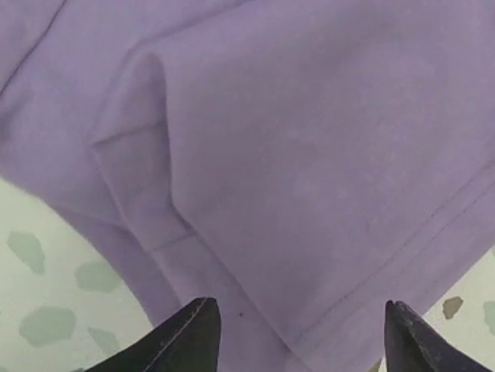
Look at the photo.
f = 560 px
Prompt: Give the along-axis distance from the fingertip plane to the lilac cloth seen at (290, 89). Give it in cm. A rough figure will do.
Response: 6 cm

